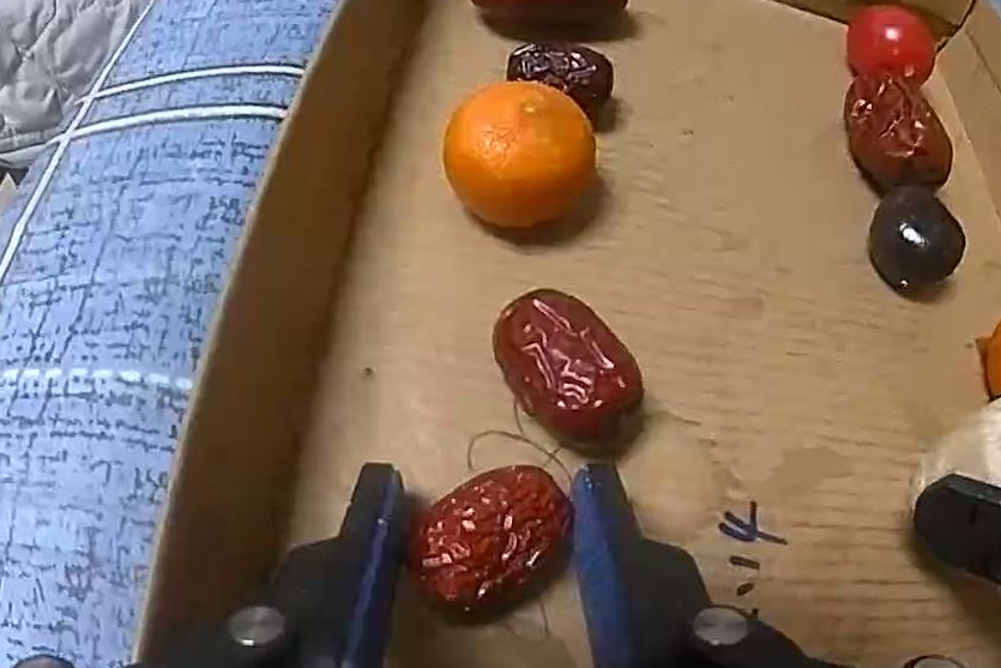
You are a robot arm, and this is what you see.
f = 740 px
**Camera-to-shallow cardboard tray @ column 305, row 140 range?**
approx. 13.2 cm

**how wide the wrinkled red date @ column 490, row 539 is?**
approx. 2.8 cm

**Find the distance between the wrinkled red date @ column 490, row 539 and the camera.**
approx. 10.9 cm

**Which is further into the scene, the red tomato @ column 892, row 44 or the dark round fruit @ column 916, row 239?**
the red tomato

